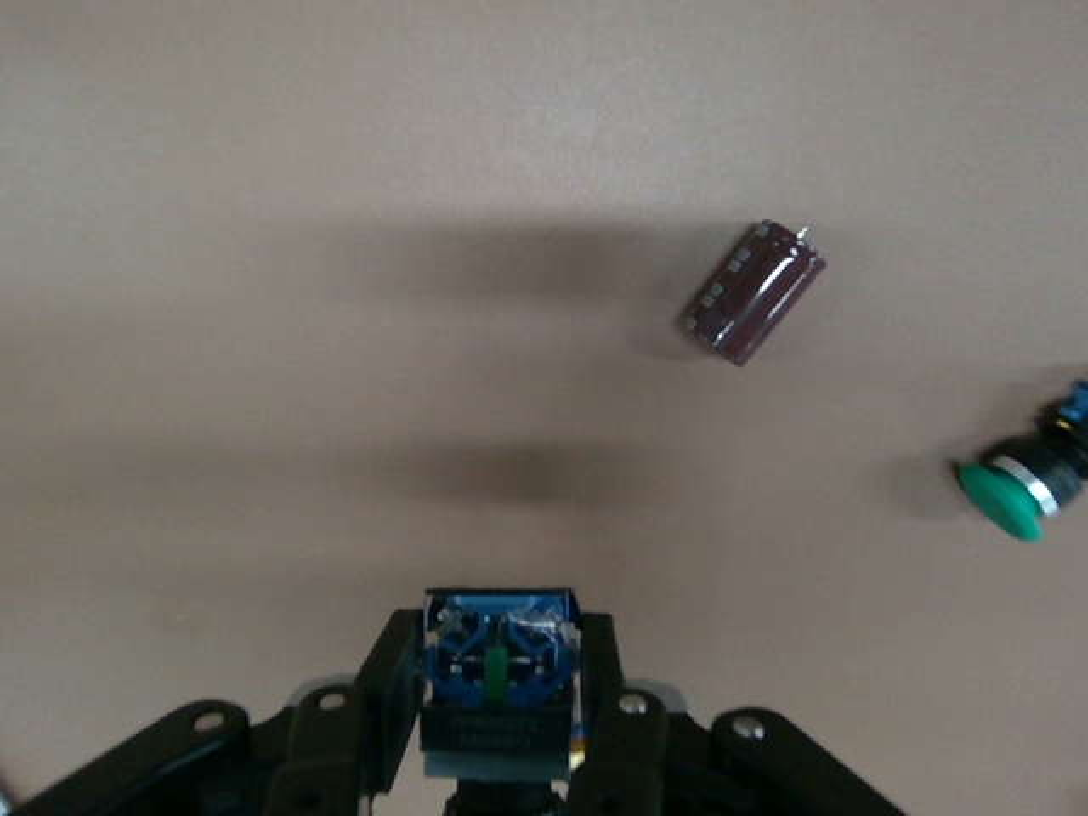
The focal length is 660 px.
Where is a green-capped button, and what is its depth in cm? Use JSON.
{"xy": [1012, 493], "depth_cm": 26.8}
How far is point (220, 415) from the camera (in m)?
0.302
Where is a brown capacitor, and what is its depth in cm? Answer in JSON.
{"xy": [753, 293], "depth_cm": 25.0}
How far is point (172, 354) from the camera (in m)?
0.294
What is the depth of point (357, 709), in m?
0.114
